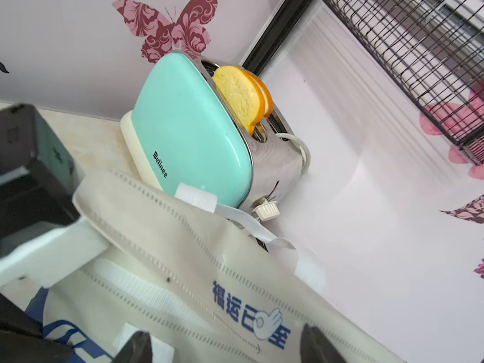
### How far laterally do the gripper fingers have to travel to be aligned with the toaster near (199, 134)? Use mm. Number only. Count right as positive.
-38

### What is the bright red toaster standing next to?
The toaster is turquoise, not red; it's by the wall.

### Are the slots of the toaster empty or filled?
Filled, with yellow-orange slices sticking out

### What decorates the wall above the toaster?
A pink butterfly with a patterned design decorates the wall.

